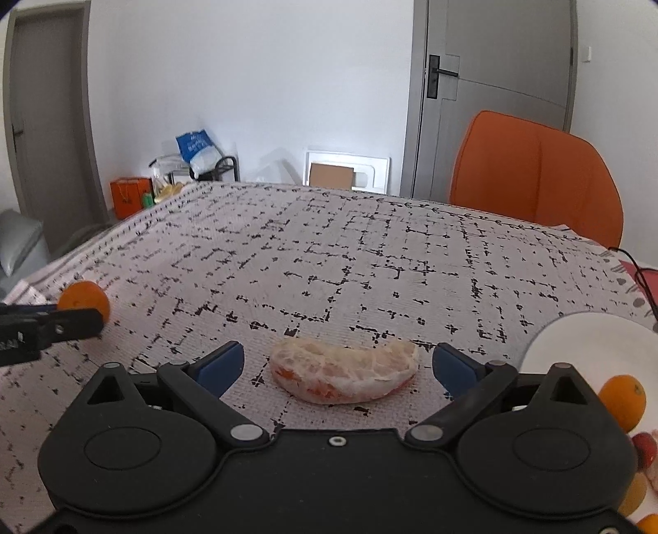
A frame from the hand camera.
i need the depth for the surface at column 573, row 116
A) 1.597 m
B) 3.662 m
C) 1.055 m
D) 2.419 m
C
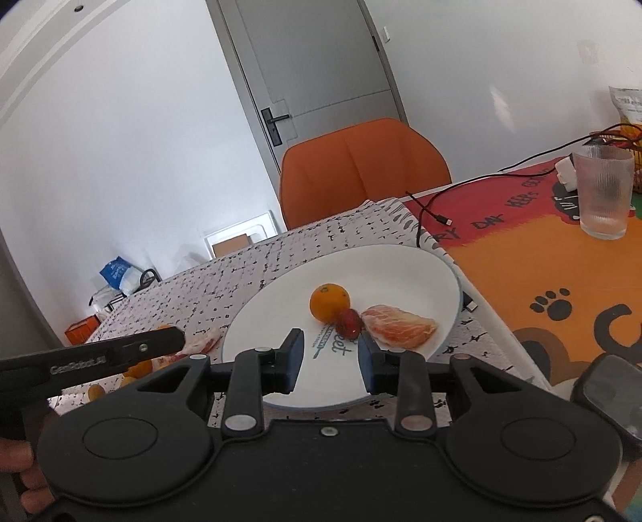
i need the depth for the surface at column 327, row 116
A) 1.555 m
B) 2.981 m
A
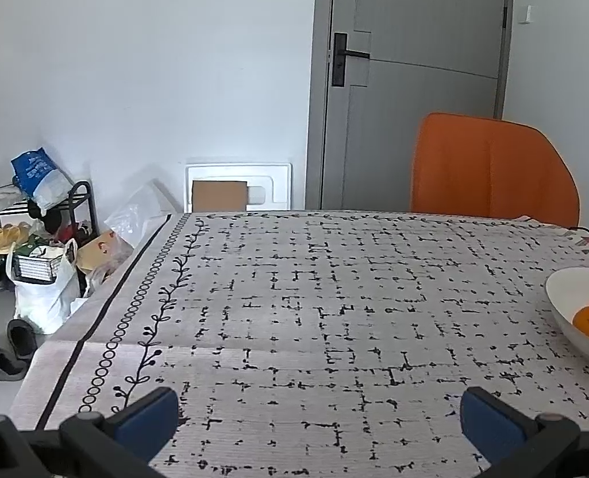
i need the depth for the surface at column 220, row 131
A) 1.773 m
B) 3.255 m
A
